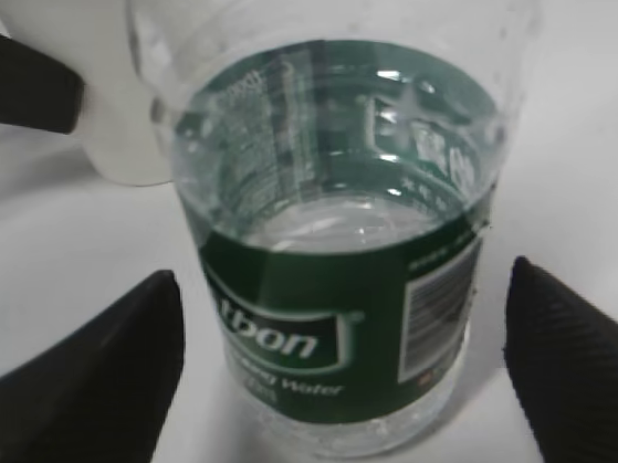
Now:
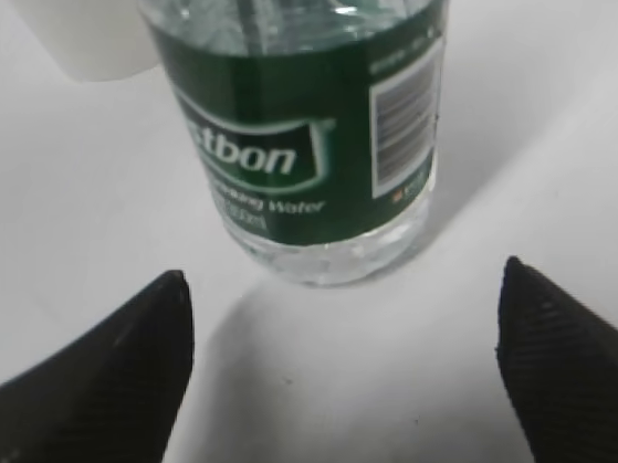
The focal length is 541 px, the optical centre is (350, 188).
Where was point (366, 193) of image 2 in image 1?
[391, 380]
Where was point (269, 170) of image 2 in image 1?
[286, 352]
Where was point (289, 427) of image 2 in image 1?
out of view
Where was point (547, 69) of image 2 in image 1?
[591, 219]
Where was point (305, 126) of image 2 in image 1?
[331, 318]
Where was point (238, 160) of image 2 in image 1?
[254, 336]
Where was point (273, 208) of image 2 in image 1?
[286, 385]
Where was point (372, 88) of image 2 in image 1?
[408, 285]
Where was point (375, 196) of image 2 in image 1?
[400, 381]
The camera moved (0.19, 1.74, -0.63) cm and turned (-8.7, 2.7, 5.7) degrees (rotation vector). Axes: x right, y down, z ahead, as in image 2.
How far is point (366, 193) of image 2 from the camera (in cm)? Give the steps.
Same point in image 1: (391, 380)
Lens distortion: small
With the camera's turn undone = (391, 380) rotated by (8.7, -2.7, -5.7) degrees = (378, 288)
Shift in y = 288 − 193 = 95 px
Pixels from centre = 288 − 188 = 100 px
Depth = (focal length × move down − pixels from centre × move ahead) ÷ shift = (541 × 1.74 − 100 × (-0.63)) ÷ 95 = (941.34 − (-63)) ÷ 95 = 1004.34 ÷ 95 = 10.6 cm
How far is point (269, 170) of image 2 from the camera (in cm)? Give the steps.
Same point in image 1: (286, 352)
Lens distortion: small
With the camera's turn undone = (286, 352) rotated by (8.7, -2.7, -5.7) degrees = (275, 273)
Shift in y = 273 − 170 = 103 px
Pixels from centre = 273 − 188 = 85 px
Depth = (focal length × move down − pixels from centre × move ahead) ÷ shift = (541 × 1.74 − 85 × (-0.63)) ÷ 103 = (941.34 − (-53.55)) ÷ 103 = 994.89 ÷ 103 = 9.7 cm
